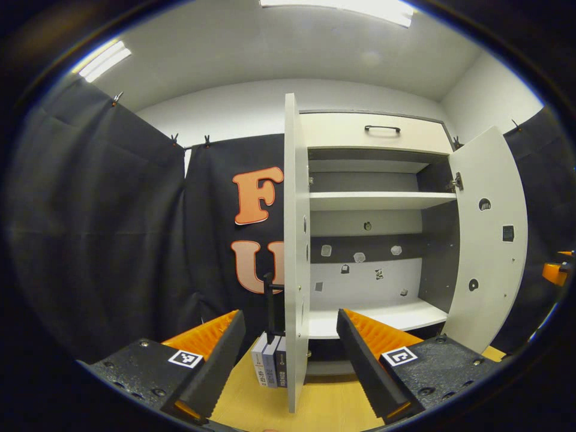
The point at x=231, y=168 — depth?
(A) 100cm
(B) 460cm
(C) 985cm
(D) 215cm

A

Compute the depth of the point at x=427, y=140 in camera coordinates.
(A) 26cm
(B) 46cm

B

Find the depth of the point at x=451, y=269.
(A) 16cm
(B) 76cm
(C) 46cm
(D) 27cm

C

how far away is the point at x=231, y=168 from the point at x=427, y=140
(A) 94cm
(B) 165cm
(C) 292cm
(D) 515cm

A

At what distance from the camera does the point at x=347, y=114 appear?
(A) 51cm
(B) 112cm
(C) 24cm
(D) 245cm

A

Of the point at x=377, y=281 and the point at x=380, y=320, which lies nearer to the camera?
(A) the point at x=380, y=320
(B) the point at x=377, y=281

A

